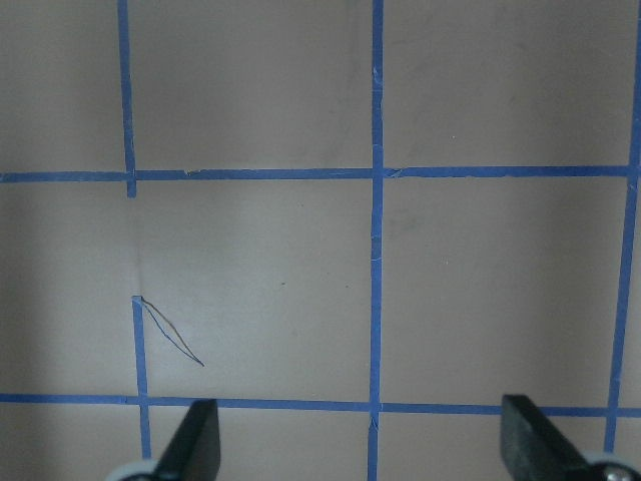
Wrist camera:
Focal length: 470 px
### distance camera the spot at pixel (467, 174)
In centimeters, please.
Around 44.3 cm.

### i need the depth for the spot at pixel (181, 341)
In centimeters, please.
Around 48.5 cm.

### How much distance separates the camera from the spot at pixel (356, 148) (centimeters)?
Around 44.6 cm.

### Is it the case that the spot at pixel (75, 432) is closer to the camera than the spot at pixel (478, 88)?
No.

